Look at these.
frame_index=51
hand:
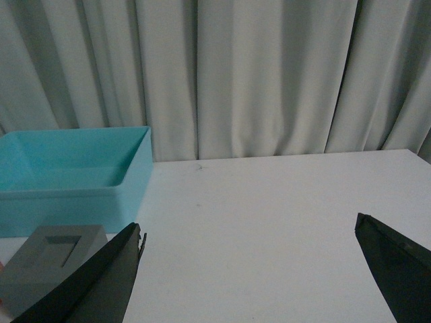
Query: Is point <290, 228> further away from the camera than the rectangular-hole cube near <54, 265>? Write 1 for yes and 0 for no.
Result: 1
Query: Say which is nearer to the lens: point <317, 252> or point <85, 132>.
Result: Point <317, 252>
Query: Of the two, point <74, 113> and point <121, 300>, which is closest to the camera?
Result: Point <121, 300>
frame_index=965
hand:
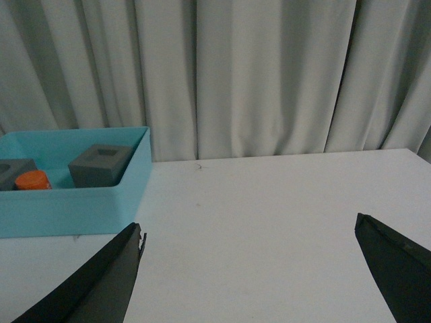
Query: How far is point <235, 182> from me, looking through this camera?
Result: Approx. 592 mm
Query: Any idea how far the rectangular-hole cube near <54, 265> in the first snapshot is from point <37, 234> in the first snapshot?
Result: Approx. 65 mm
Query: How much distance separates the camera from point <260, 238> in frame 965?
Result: Approx. 448 mm
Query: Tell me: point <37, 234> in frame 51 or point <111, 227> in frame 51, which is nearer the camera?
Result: Point <37, 234> in frame 51
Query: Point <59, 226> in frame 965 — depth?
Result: Approx. 448 mm
